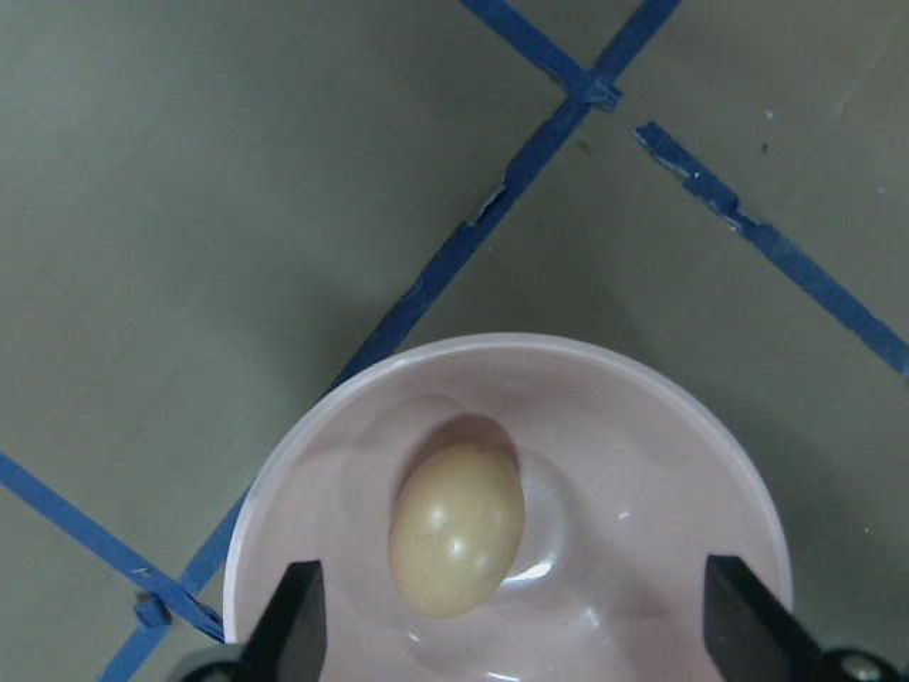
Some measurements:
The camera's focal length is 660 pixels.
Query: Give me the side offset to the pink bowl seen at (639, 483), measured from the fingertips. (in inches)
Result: right 1.9 in
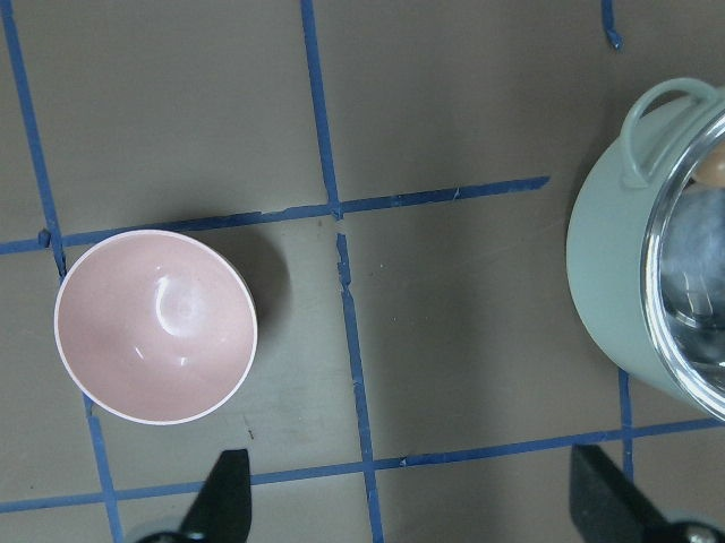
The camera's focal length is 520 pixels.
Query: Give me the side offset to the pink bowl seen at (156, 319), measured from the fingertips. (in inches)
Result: left 7.5 in
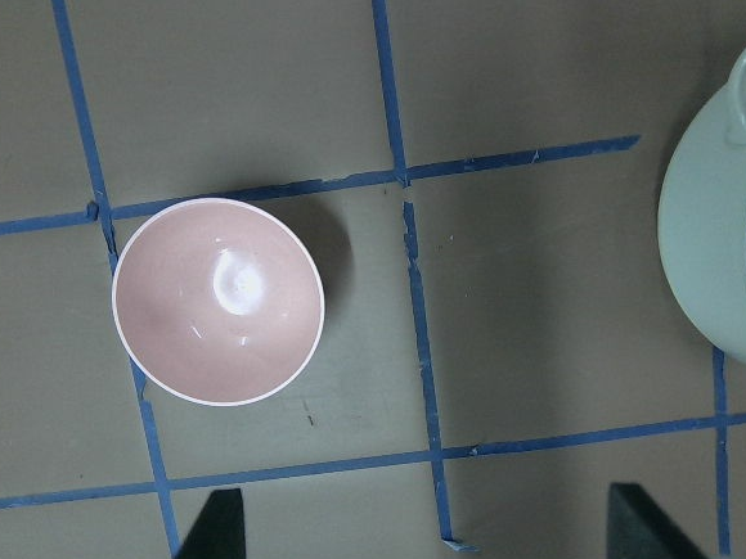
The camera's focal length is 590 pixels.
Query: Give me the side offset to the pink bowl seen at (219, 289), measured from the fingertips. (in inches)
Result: left 5.4 in
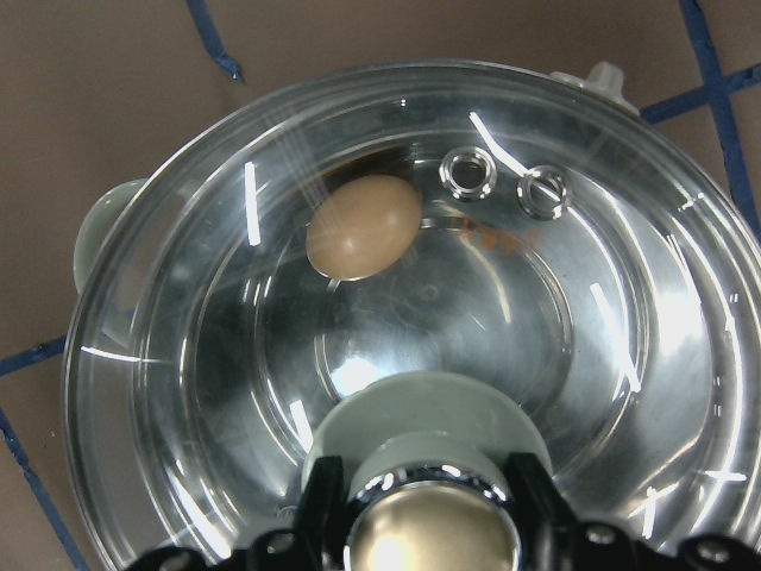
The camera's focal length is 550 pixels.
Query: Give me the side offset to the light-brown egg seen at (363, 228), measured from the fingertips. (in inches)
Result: left 0.8 in
